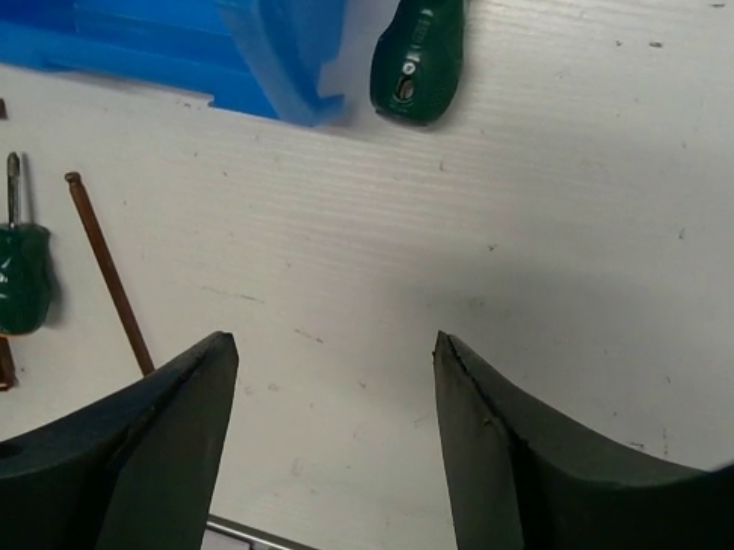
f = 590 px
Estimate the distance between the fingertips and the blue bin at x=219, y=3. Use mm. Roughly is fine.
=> 87 millimetres.
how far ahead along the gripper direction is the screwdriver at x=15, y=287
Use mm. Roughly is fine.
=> 109 millimetres.
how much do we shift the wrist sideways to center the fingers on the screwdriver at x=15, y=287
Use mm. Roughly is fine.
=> 175 millimetres to the left.
